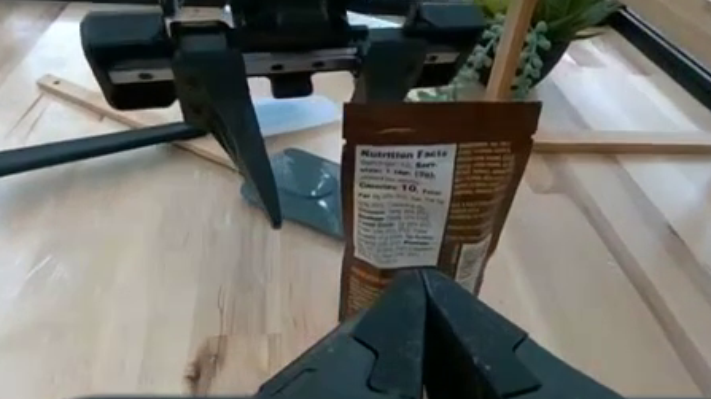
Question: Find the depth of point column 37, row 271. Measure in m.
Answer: Roughly 0.280 m.

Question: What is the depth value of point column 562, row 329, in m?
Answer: It's roughly 0.272 m from the lens.

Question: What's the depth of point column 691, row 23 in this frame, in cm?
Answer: Its depth is about 18.3 cm.

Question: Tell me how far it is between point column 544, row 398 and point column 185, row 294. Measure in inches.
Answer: The distance is about 9.7 in.

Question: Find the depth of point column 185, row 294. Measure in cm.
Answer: It's 27.5 cm away.

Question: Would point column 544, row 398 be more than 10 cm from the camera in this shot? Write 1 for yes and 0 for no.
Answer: 0

